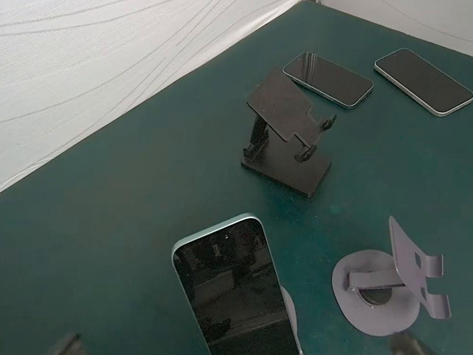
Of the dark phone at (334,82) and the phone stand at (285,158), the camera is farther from the dark phone.
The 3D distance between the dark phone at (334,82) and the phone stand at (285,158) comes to 17.4 cm.
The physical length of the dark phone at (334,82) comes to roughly 14.5 cm.
